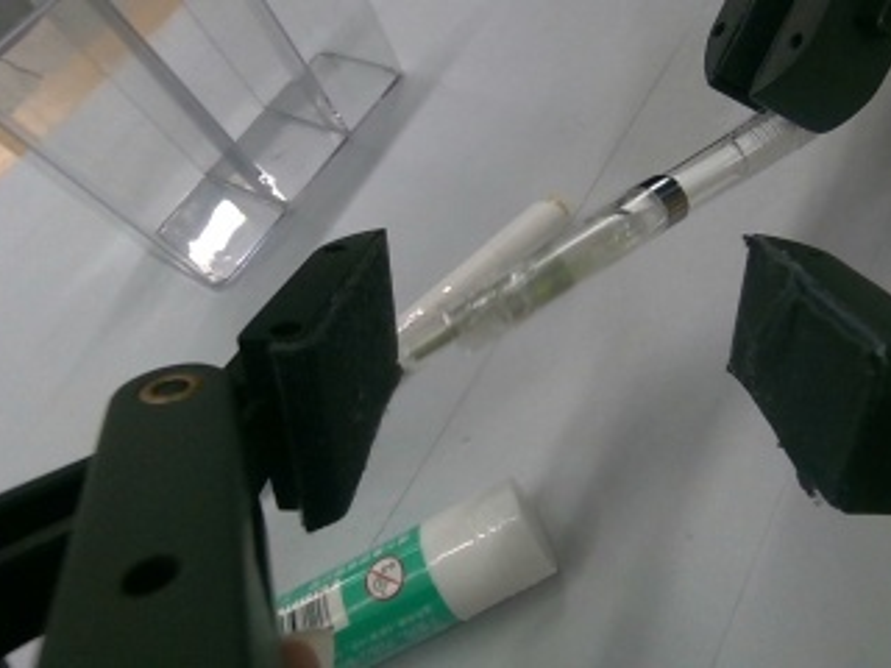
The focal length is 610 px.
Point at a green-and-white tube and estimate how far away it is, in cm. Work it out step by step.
Location: (424, 571)
Edges: (390, 538), (437, 633)
Size in pixels = sqrt((437 - 390)^2 + (633 - 538)^2) = 106 px
Actual size: about 2.5 cm
Distance from the camera = focal length * actual size / size in pixels = 610 * 2.5 / 106 = 14.4 cm
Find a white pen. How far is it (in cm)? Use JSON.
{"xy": [485, 263], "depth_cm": 19.5}
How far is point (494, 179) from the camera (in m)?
0.227
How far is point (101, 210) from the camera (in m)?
0.189
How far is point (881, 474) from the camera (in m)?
0.081
